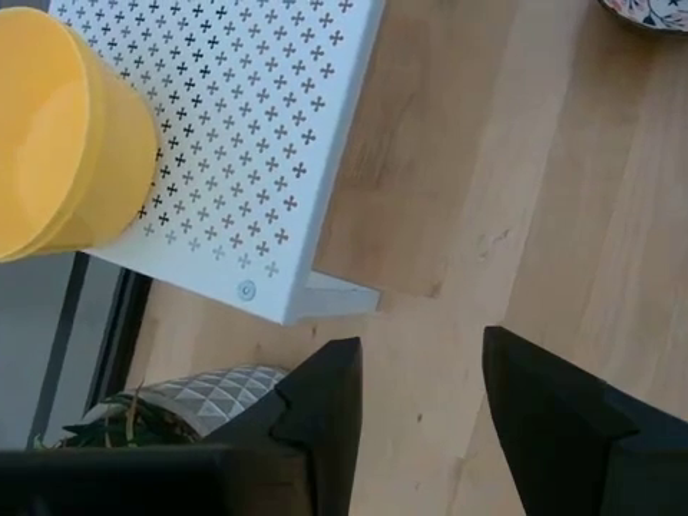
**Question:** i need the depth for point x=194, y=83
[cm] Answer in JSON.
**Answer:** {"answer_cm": 25.0}

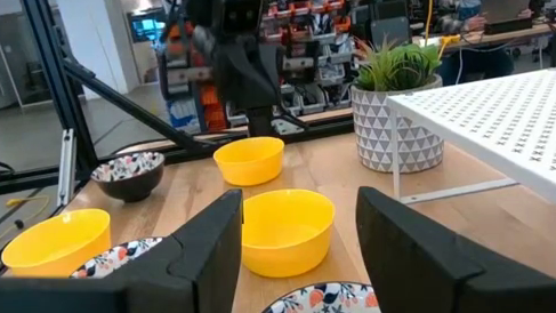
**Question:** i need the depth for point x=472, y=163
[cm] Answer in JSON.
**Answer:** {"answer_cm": 54.5}

